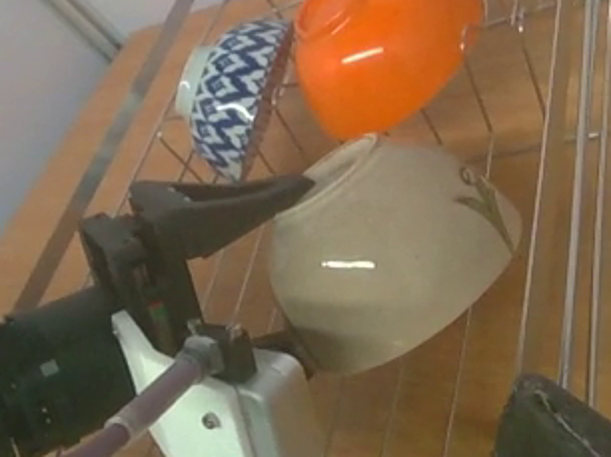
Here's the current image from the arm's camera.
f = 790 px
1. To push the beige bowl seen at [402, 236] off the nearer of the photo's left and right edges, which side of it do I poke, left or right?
left
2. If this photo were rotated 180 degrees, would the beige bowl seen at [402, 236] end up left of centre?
yes
